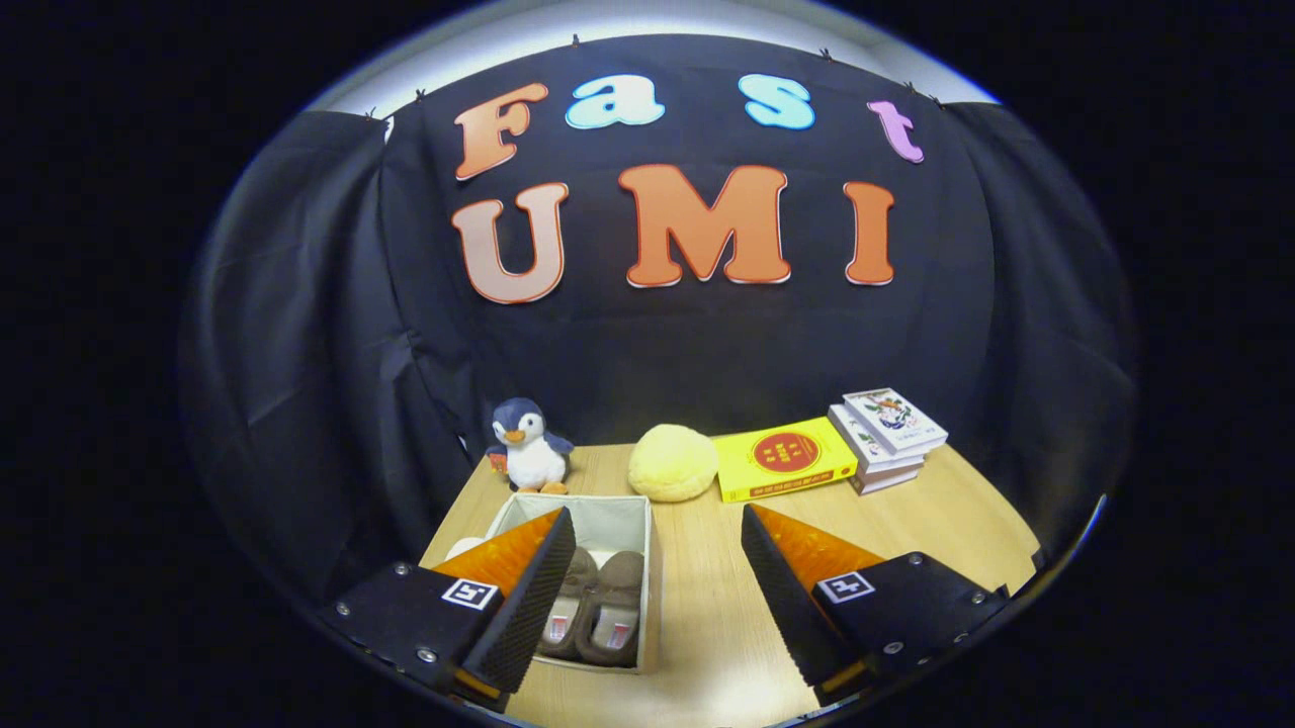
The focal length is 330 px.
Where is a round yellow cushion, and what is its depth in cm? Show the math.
Pixel: (673, 463)
Endpoints: (629, 460), (719, 467)
Size in the image = sqrt((719 - 629)^2 + (467 - 460)^2) = 90 px
Actual size ≈ 15.5 cm
Depth = focal length * actual size / size in the image = 330 * 15.5 / 90 = 56.8 cm
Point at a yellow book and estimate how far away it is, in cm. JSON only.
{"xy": [784, 458], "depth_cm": 57.1}
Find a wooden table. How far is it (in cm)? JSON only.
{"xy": [912, 527], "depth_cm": 38.0}
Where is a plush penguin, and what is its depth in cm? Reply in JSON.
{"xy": [528, 446], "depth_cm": 56.3}
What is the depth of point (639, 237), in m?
0.638
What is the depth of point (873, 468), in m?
0.497
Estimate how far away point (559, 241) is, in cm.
65.9
